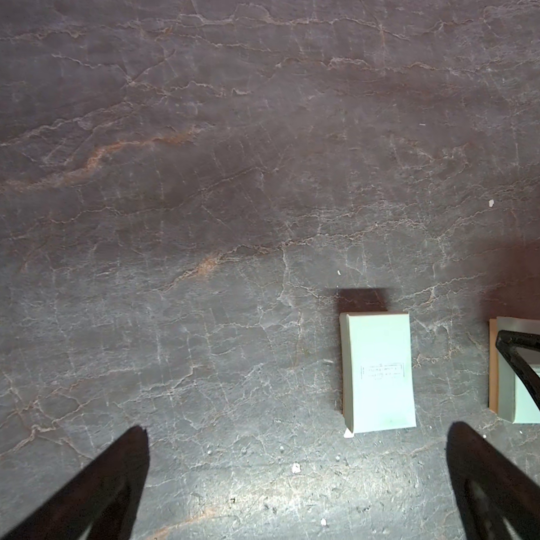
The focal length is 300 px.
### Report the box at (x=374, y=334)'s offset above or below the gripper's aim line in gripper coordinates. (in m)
Go 0.055 metres down.

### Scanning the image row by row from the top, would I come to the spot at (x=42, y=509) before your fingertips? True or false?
False.

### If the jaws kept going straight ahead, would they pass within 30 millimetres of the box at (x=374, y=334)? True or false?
false

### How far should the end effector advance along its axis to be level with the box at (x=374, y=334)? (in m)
0.118 metres from the fingertips.

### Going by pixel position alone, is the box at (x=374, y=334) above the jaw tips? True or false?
True.

